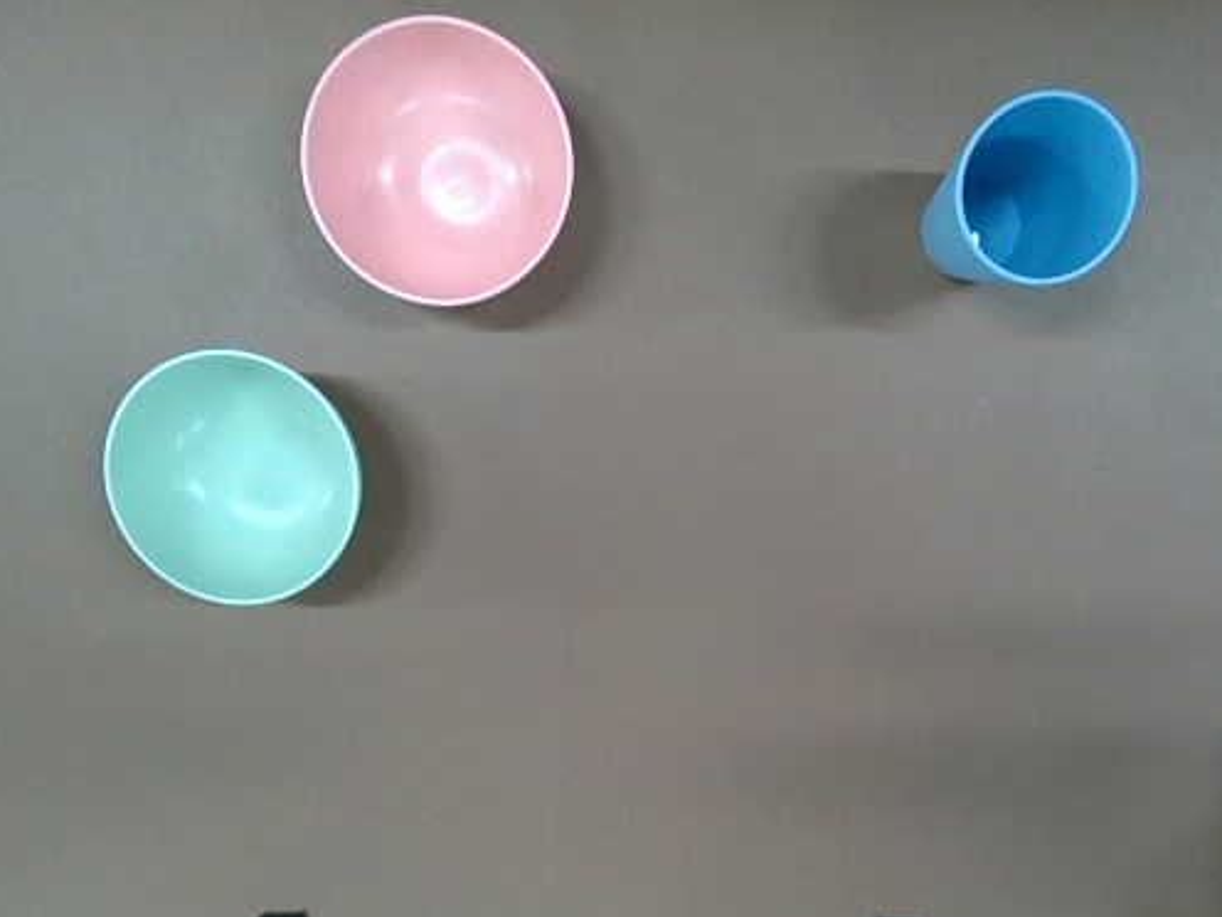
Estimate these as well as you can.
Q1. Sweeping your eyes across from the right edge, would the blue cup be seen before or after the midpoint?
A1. before

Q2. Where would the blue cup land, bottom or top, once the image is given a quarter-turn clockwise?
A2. bottom

